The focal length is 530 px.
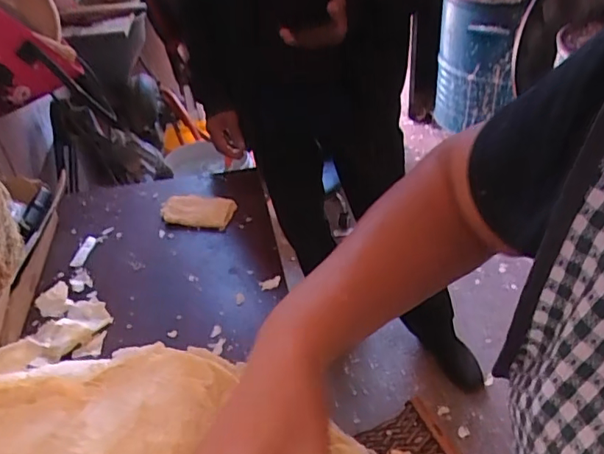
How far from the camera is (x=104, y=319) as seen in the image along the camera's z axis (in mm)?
757

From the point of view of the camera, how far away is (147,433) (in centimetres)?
45.3

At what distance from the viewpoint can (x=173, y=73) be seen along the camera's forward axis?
269.3cm

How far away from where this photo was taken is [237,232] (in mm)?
911

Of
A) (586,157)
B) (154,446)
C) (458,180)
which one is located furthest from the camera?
(154,446)

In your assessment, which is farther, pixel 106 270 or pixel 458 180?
pixel 106 270

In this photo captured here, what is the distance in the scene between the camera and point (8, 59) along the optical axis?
1.014 m

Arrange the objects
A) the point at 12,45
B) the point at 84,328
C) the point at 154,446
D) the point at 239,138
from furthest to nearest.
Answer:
the point at 239,138 > the point at 12,45 > the point at 84,328 > the point at 154,446

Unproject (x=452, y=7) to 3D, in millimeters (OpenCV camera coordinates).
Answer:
(586, -854, 2039)

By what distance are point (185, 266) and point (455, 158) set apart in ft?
1.866

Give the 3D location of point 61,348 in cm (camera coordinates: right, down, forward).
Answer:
(-31.3, 15.8, 71.2)

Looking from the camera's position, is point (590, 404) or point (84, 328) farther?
point (84, 328)

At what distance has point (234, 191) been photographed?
1.015 metres

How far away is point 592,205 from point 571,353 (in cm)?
5.6

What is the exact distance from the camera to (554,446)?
0.202m

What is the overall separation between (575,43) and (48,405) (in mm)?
1815

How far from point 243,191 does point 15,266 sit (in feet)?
1.382

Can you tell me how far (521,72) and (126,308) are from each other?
1.654 m

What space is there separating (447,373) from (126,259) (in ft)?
3.461

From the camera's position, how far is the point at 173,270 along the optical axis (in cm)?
83.6

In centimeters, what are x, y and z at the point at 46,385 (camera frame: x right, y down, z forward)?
(-23.9, 14.9, 51.3)

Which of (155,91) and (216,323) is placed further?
(155,91)

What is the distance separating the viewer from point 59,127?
1710 mm
